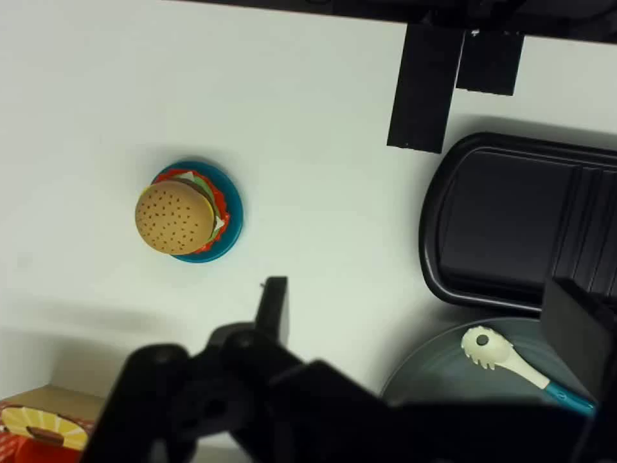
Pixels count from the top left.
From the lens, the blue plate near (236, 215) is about 456 mm away.
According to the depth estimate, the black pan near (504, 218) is 428 mm from the camera.
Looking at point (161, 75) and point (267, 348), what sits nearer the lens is point (267, 348).
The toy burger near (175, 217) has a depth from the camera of 402 mm.
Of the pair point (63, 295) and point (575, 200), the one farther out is point (63, 295).
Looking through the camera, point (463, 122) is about 422 mm away.
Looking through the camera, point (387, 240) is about 451 mm away.
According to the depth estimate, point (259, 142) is 451 mm from the camera.
